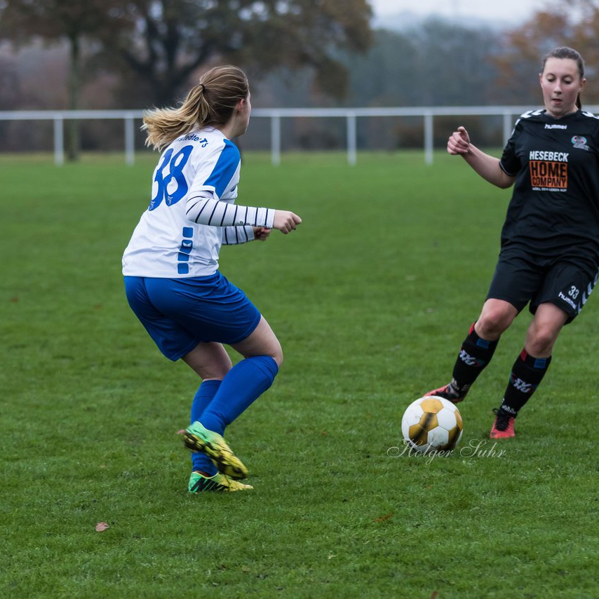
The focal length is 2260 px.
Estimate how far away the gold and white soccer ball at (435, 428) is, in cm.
947.7
